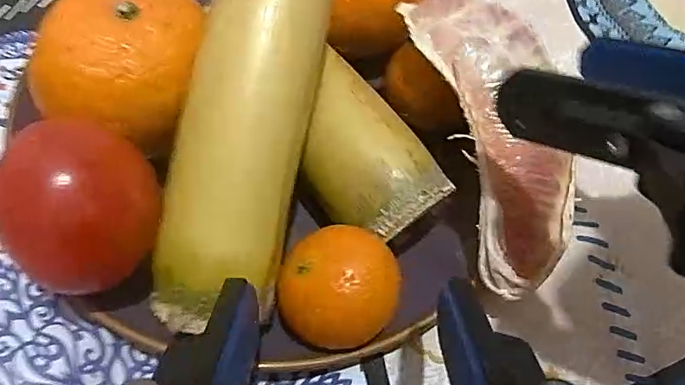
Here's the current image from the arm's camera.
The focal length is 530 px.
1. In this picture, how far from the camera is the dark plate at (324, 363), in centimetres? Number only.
14.0
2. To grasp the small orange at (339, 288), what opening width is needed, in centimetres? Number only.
3.3
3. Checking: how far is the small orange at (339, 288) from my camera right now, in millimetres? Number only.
134
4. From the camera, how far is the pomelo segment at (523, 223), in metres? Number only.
0.157
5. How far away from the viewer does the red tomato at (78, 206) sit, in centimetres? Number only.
11.5
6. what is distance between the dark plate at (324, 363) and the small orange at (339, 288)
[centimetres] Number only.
2.4
